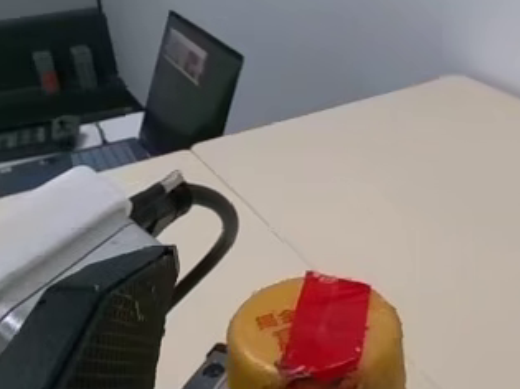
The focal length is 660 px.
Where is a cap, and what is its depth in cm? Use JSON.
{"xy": [316, 371], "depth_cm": 9.0}
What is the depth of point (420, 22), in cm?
90.7
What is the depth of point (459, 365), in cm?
40.5
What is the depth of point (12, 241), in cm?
13.2
